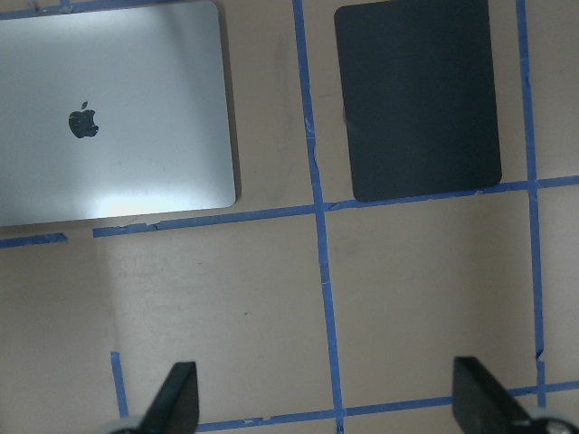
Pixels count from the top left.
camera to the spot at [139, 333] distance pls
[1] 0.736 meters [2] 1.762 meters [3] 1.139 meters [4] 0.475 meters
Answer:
4
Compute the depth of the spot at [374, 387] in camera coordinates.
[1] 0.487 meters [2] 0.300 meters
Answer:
1
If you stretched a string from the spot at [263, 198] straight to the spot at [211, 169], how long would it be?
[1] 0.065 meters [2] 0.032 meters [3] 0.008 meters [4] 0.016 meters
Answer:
1
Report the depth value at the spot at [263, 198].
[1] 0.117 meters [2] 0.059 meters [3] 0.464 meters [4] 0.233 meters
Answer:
3
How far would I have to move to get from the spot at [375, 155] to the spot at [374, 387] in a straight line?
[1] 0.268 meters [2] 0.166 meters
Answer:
1
